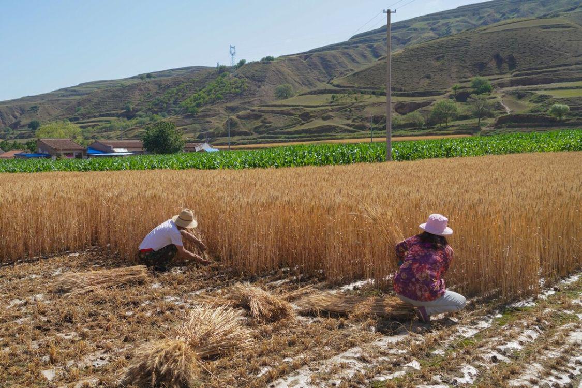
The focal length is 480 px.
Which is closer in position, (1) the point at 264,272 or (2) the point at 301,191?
(1) the point at 264,272

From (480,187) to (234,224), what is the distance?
6.14 metres

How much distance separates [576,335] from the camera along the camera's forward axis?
4723mm

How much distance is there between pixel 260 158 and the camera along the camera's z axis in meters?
27.3

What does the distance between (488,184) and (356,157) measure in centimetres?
1717

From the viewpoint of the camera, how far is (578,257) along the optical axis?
716cm

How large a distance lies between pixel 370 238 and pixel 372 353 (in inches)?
96.2

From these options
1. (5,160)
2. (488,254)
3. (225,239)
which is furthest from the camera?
(5,160)

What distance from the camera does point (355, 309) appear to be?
5281 mm

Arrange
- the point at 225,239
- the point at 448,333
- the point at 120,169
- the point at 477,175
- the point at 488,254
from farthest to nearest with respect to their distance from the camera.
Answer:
the point at 120,169 > the point at 477,175 > the point at 225,239 > the point at 488,254 > the point at 448,333

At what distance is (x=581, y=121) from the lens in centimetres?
7988

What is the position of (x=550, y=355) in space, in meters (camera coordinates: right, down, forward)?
(2.32, 1.44, 4.32)

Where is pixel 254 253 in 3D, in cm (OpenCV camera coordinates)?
(-52, 86, 694)

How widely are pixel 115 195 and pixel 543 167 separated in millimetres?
14180

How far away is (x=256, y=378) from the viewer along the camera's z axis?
388 cm

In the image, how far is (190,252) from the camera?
7289mm

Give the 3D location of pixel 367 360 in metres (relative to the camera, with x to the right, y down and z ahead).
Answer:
(0.66, 1.44, 4.19)

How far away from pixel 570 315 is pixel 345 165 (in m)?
18.4

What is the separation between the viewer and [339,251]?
6523 mm

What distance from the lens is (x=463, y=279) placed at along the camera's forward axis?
6.11m

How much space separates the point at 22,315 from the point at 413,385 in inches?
168

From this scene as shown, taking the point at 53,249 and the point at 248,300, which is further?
the point at 53,249
